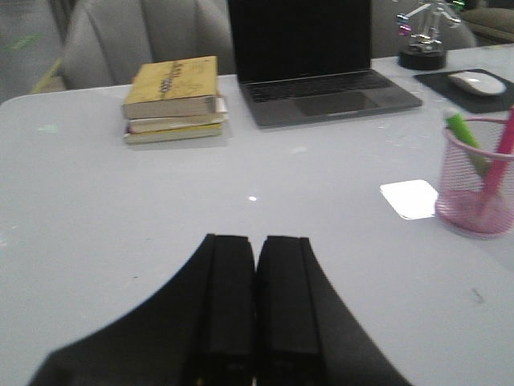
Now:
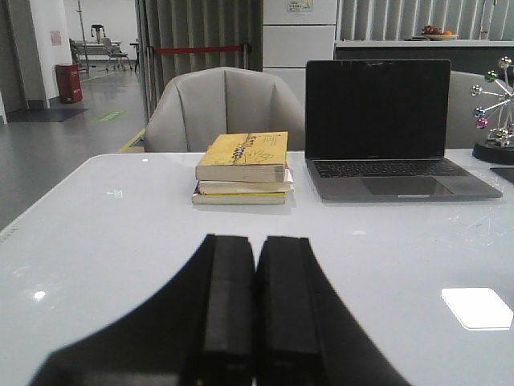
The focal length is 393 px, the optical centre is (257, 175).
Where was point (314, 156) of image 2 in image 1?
[246, 79]
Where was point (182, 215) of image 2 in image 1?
[116, 159]
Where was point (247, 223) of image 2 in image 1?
[186, 159]
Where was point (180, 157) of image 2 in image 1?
[104, 91]
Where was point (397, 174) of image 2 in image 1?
[327, 92]
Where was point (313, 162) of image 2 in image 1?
[246, 86]
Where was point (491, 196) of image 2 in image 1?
[413, 105]
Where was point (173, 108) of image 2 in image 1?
[87, 35]
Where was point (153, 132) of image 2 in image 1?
[70, 65]
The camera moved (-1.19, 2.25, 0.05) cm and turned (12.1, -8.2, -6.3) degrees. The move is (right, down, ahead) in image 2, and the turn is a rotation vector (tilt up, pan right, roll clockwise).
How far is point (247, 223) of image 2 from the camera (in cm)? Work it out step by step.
Match in image 1: (186, 159)
Lens distortion: small
Corrected for the turn = (186, 159) rotated by (-12.1, 8.2, 6.3) degrees = (240, 238)
Shift in y = 238 - 223 = 15 px
Pixels from centre = 238 - 175 = 63 px
Depth = (focal length * move down - pixels from centre * move ahead) / shift = (393 * 2.25 - 63 * 0.05) / 15 = (884.25 - 3.15) / 15 = 881.1 / 15 = 58.7 cm
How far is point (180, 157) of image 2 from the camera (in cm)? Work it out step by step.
Match in image 1: (104, 91)
Lens distortion: small
Corrected for the turn = (104, 91) rotated by (-12.1, 8.2, 6.3) degrees = (174, 165)
Shift in y = 165 - 157 = 8 px, too small to triangulate
Depth by eye ≈ 89.7 cm
